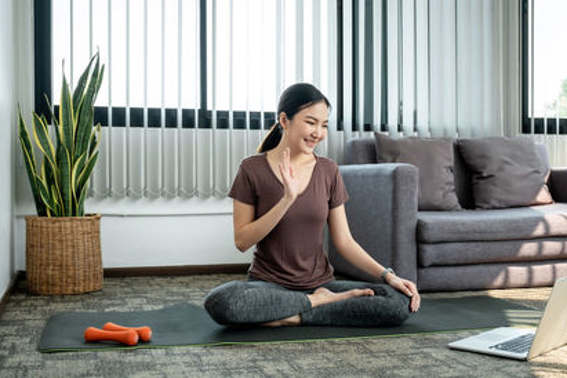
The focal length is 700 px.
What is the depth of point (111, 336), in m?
2.093
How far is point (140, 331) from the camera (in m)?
2.129
